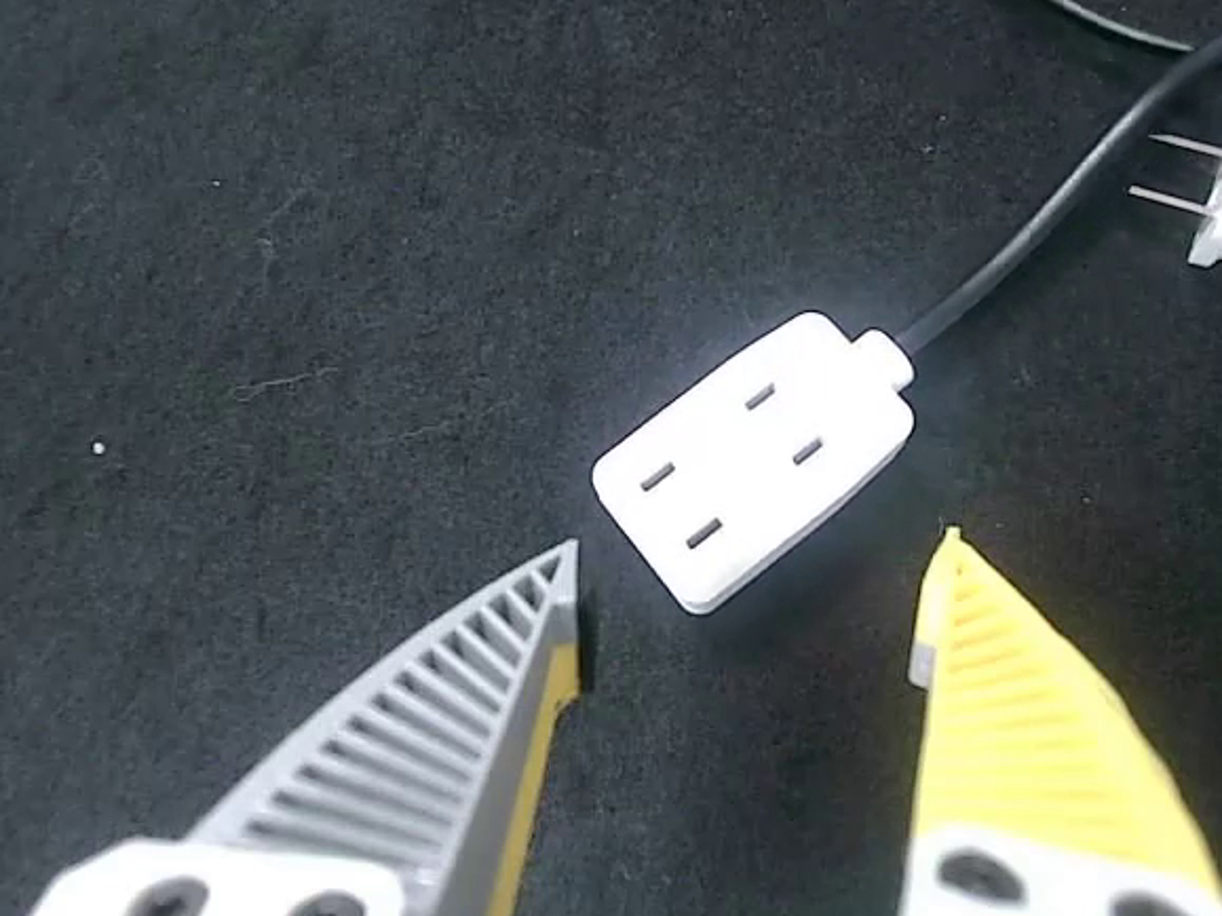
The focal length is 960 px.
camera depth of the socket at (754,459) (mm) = 156
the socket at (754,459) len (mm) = 55
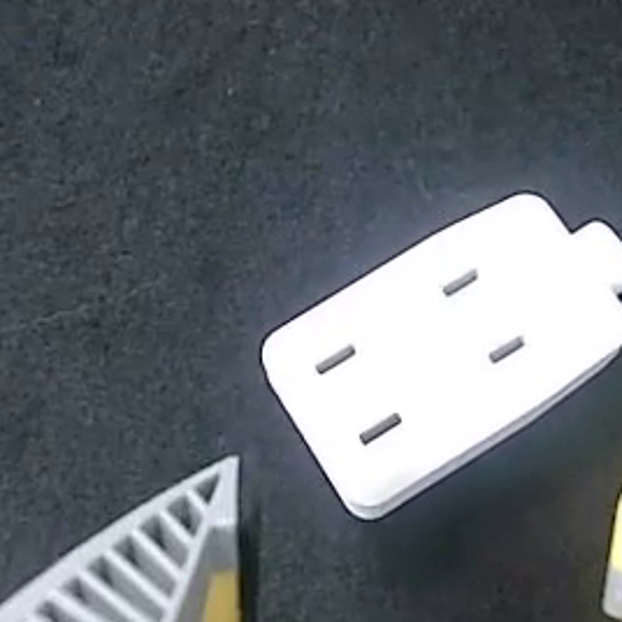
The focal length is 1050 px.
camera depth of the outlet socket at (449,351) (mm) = 151
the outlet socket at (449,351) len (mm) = 55
